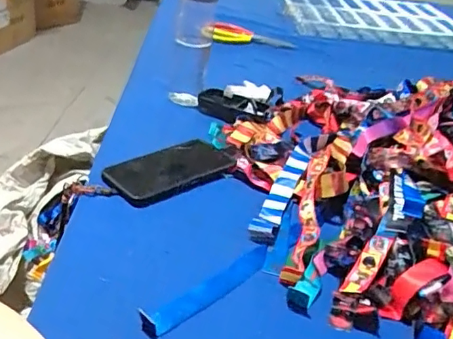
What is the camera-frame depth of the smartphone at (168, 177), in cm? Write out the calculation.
Edges: (114, 191), (233, 151)
Physical size across the view ~ 15.3 cm
Size in the image = sqrt((233 - 114)**2 + (191 - 151)**2) = 126 px
Focal length ~ 520 px
Depth = focal length * physical size / size in the image = 520 * 15.3 / 126 = 63.1 cm
